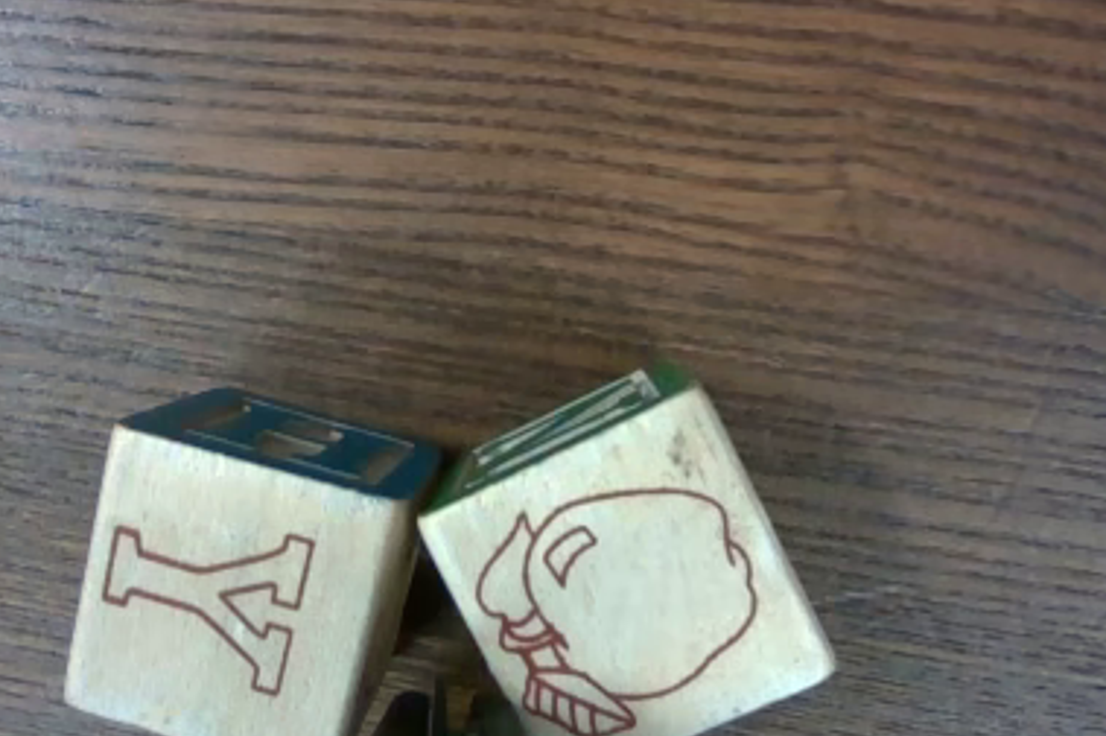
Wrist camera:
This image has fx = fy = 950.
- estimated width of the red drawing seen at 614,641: 2.3 cm
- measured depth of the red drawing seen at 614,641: 8.7 cm
